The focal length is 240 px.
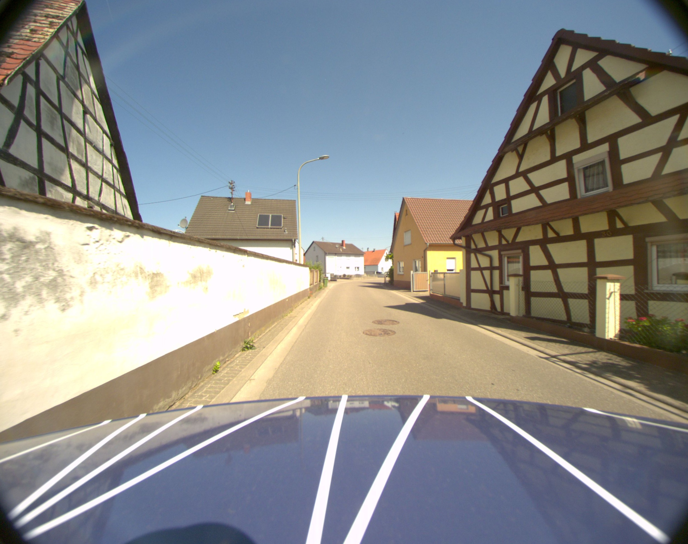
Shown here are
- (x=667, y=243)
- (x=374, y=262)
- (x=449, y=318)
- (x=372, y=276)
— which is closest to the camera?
(x=667, y=243)

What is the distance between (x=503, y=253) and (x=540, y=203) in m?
1.75

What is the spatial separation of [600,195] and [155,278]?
9826 mm

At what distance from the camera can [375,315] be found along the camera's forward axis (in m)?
9.33

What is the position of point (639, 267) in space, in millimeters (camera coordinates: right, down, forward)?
(6123, -152, 5023)

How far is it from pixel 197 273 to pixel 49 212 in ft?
17.5

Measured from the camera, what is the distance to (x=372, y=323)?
802 cm

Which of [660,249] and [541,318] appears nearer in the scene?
[660,249]

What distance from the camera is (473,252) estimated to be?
9081 millimetres

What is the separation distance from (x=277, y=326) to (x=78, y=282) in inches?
220

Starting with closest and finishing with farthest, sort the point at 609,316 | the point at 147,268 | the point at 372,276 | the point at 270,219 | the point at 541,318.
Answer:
the point at 147,268 < the point at 609,316 < the point at 541,318 < the point at 270,219 < the point at 372,276

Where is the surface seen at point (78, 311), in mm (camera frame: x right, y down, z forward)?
(-1920, 268, 1741)

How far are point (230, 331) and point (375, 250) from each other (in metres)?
75.6

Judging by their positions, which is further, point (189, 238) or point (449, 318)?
point (189, 238)

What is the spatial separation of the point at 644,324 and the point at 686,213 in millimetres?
2216

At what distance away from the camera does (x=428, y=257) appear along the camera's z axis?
59.5 feet

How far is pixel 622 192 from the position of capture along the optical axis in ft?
16.9

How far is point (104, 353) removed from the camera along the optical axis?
1.93m

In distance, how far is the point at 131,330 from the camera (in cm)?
219

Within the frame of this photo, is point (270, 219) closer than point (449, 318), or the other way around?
point (449, 318)

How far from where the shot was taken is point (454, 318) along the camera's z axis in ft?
29.5

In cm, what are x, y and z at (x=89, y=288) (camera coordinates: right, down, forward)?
(-193, 10, 183)

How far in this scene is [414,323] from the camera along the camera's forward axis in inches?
317
